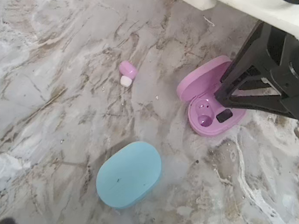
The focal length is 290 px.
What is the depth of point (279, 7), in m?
0.17
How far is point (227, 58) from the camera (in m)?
0.26
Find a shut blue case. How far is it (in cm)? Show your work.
Location: (129, 175)
Edges: (112, 155), (144, 195)
Size in the image = sqrt((144 - 112)^2 + (195 - 155)^2) = 51 px
Actual size: about 4.2 cm
Depth = focal length * actual size / size in the image = 290 * 4.2 / 51 = 23.9 cm
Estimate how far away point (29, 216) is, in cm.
25.8
